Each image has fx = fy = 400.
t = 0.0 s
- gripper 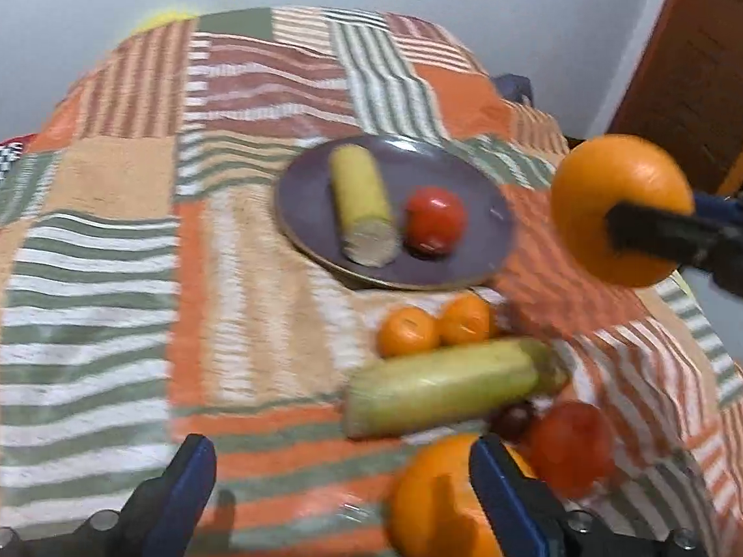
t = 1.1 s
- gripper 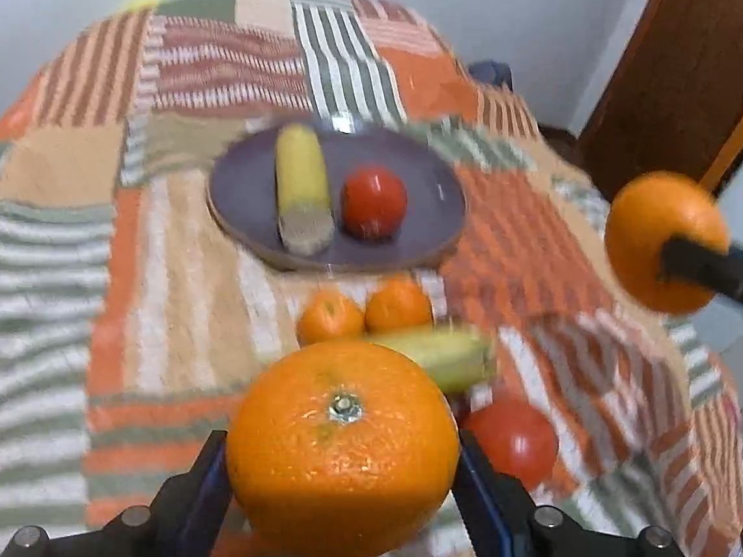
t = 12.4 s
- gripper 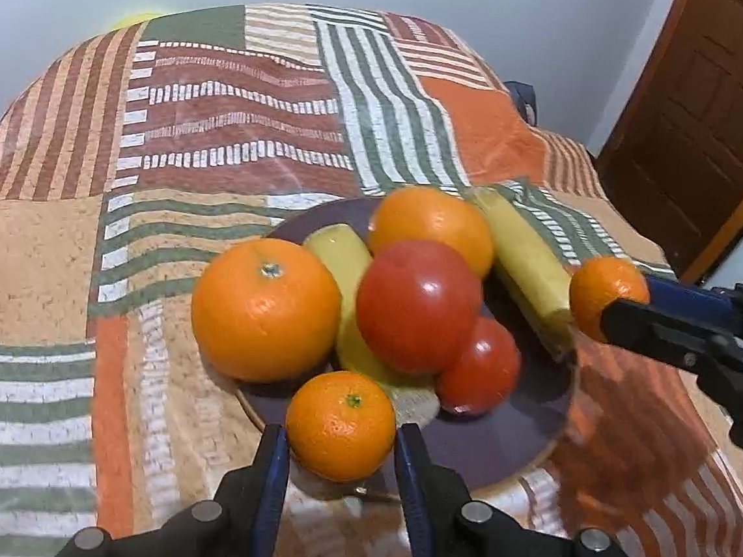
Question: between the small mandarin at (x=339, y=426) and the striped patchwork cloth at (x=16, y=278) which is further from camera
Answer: the striped patchwork cloth

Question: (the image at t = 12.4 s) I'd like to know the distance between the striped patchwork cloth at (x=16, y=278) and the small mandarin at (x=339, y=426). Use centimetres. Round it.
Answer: 23 cm

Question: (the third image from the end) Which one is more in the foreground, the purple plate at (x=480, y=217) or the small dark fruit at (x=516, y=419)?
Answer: the small dark fruit

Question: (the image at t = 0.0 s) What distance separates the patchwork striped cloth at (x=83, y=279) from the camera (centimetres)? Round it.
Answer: 23 cm

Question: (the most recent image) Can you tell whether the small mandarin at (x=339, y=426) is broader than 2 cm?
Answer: yes

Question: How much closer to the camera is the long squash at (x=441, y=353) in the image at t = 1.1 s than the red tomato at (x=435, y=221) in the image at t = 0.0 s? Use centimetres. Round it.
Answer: 8 cm

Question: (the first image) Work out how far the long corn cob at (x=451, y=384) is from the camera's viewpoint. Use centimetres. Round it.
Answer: 18 cm

